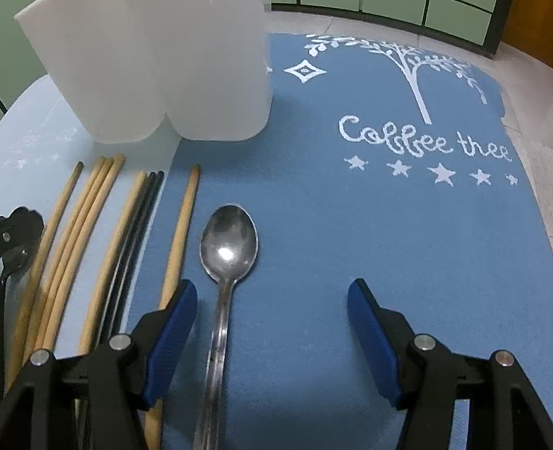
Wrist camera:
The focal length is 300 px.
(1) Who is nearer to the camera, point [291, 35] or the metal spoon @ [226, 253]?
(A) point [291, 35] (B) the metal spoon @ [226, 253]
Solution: (B) the metal spoon @ [226, 253]
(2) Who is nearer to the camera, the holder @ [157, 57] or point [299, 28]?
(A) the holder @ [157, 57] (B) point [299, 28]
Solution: (A) the holder @ [157, 57]
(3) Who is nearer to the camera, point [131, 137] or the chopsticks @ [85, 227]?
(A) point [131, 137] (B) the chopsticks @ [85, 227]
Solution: (B) the chopsticks @ [85, 227]
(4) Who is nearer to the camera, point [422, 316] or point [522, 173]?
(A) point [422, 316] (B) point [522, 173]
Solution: (A) point [422, 316]
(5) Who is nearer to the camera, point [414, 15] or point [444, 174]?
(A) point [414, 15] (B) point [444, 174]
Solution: (B) point [444, 174]
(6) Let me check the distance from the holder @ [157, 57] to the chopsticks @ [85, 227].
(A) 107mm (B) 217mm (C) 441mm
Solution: (A) 107mm
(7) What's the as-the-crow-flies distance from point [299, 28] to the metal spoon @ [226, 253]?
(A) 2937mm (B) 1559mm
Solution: (B) 1559mm
